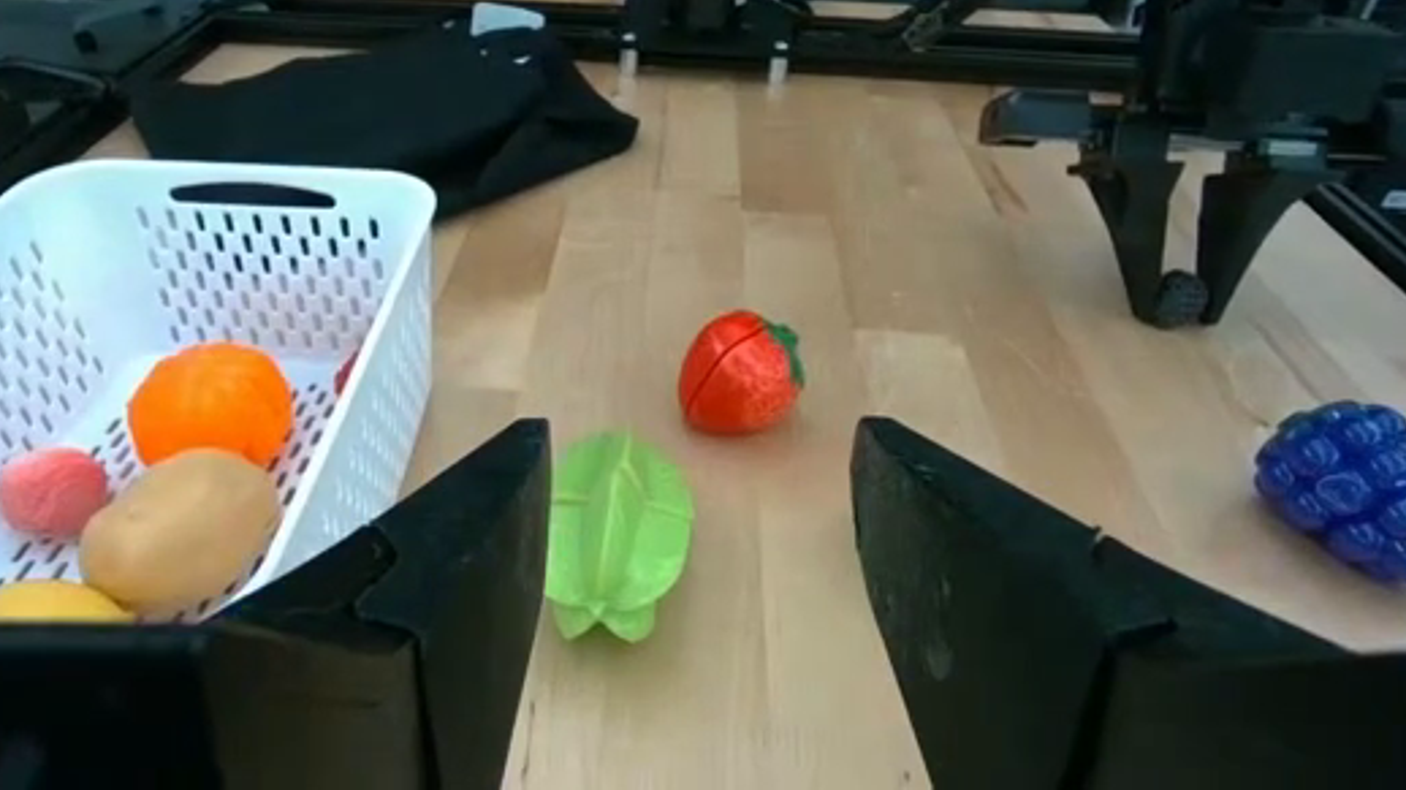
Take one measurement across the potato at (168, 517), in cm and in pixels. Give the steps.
Actual size ≈ 4.0 cm
Edges: (136, 481), (228, 585)
Size in the image = √((228 - 136)² + (585 - 481)²) = 139 px
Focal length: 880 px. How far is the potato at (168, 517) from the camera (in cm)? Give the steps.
Distance from the camera = focal length · actual size / size in the image = 880 · 4.0 / 139 = 25.3 cm
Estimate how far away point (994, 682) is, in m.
0.071
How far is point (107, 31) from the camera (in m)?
2.935
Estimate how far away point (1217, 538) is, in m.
0.302
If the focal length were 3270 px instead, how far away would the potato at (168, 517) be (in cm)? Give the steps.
Distance from the camera = focal length · actual size / size in the image = 3270 · 4.0 / 139 = 94.1 cm
